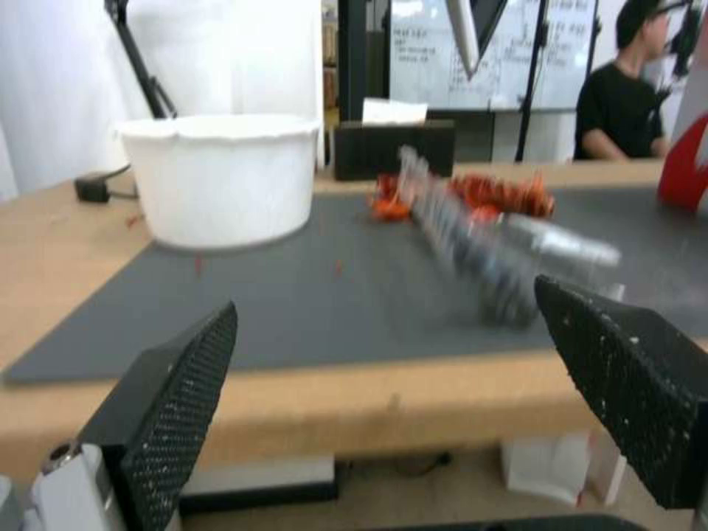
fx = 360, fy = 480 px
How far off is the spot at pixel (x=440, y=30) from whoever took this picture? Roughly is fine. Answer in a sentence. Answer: Seen from the camera, the spot at pixel (x=440, y=30) lies at a depth of 8 feet.
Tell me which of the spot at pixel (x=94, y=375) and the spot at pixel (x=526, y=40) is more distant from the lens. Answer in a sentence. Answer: Between the spot at pixel (x=94, y=375) and the spot at pixel (x=526, y=40), the object deeper in the scene is the spot at pixel (x=526, y=40).
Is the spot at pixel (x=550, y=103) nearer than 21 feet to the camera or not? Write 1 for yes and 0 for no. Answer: 1
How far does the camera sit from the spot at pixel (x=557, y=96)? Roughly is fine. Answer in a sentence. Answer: From the lens, the spot at pixel (x=557, y=96) is about 9 feet away.
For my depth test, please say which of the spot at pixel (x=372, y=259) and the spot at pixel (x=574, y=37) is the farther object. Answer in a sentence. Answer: Comparing how far the spot at pixel (x=372, y=259) and the spot at pixel (x=574, y=37) are from the camera, the farther is the spot at pixel (x=574, y=37).
